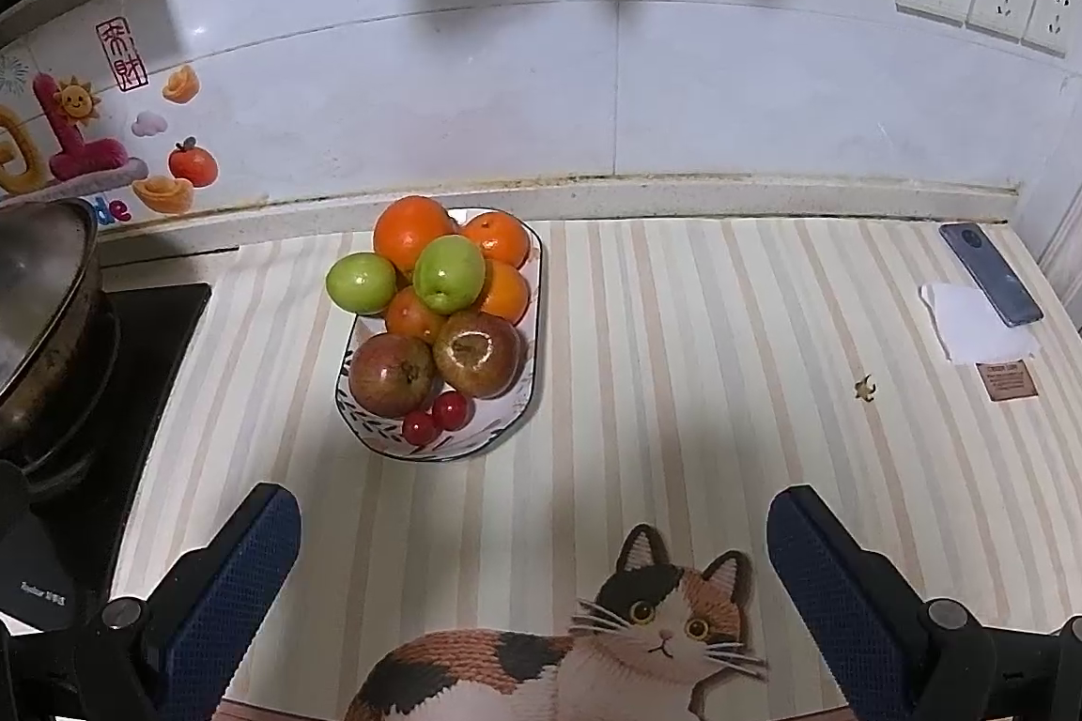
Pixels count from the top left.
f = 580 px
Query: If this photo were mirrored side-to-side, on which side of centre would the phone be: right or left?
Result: left
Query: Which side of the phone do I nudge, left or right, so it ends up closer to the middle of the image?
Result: right
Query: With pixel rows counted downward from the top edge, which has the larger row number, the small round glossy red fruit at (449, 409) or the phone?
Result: the small round glossy red fruit
